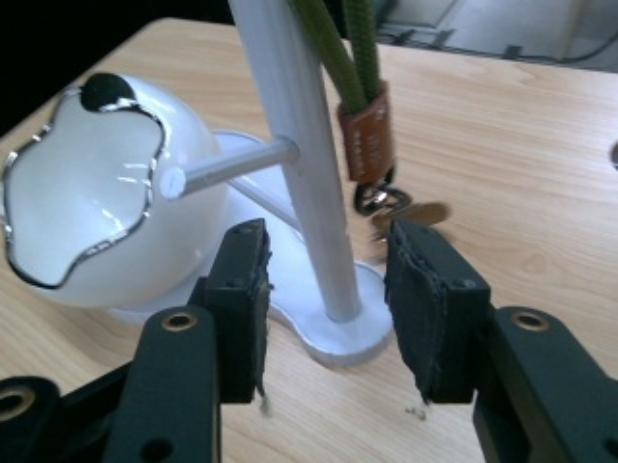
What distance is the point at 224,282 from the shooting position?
0.244ft

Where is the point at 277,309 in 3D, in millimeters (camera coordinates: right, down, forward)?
(-18, 44, 238)

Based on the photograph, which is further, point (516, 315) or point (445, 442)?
point (445, 442)

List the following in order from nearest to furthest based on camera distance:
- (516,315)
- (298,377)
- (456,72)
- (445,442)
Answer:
(516,315), (445,442), (298,377), (456,72)

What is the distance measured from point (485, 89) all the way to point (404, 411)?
10.15 inches

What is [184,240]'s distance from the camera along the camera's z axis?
211 millimetres

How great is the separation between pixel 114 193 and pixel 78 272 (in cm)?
10.6

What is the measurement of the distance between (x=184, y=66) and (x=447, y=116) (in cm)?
28.6

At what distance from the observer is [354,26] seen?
11.3cm

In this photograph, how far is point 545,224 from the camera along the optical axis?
255 millimetres

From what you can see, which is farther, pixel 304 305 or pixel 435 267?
pixel 304 305

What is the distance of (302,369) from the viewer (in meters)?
0.228

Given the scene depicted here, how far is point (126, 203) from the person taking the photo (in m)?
0.281

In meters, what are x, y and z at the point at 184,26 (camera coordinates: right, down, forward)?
(-0.154, -0.255, 0.511)

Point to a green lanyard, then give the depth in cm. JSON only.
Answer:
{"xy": [365, 54], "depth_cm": 11.8}

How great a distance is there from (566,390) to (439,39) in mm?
1672

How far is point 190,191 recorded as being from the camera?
92 mm

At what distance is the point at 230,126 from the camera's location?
37.1 centimetres
